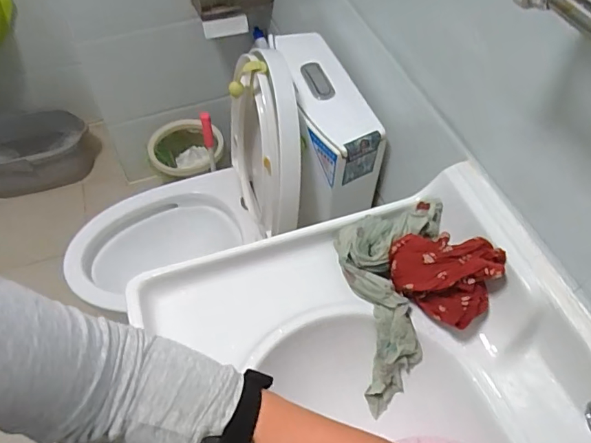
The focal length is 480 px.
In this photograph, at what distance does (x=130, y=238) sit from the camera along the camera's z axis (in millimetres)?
1221

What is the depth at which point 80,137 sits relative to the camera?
5.401 feet

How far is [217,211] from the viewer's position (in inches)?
48.37

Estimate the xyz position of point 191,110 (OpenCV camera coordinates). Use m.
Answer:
(-0.340, -0.364, 1.562)

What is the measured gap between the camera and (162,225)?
123.5cm

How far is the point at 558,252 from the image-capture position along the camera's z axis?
564 millimetres

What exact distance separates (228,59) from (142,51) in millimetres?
266

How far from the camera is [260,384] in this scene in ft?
1.147

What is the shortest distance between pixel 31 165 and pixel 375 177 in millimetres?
1201

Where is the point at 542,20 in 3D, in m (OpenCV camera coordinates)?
(0.866, -0.703, 1.674)

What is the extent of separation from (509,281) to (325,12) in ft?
3.245

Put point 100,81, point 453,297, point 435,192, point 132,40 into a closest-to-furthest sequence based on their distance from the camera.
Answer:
point 453,297 → point 435,192 → point 132,40 → point 100,81

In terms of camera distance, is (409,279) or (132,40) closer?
(409,279)

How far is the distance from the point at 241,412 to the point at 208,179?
3.129ft

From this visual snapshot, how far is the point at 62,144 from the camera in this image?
65.68 inches

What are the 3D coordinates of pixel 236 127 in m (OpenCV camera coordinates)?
(-0.137, -0.217, 1.102)

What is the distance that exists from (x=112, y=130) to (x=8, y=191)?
0.407 m

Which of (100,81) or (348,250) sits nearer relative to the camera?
(348,250)

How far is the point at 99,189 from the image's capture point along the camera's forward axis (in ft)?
5.613

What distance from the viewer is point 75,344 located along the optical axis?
275mm

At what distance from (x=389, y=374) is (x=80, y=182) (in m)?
1.436

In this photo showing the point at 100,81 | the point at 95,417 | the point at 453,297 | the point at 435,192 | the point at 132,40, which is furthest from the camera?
the point at 100,81

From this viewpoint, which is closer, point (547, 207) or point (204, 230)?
point (547, 207)
